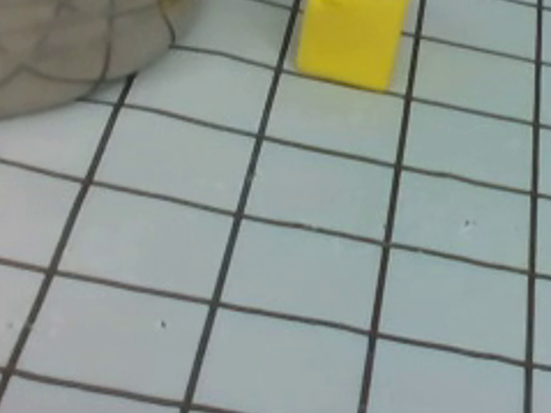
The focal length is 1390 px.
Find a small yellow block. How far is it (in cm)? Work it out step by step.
Pixel: (356, 12)
Edges: (305, 5), (401, 27)
Span in the image = √((401 − 305)² + (27 − 5)²) = 98 px
Actual span ≈ 4.0 cm
Distance from the camera = focal length × actual span / span in the image = 1390 × 4.0 / 98 = 56.7 cm
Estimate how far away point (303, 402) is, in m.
0.453
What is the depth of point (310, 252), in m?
0.506
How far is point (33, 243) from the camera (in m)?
0.480
